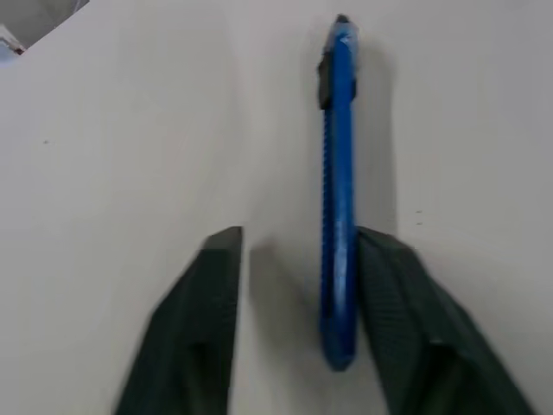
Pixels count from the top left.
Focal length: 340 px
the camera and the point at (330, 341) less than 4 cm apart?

no

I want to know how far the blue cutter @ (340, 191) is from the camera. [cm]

10.1 cm

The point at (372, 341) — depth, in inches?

3.1 in

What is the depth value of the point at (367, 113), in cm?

12.3 cm

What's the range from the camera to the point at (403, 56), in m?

0.131 m

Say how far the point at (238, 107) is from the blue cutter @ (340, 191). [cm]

6.4 cm

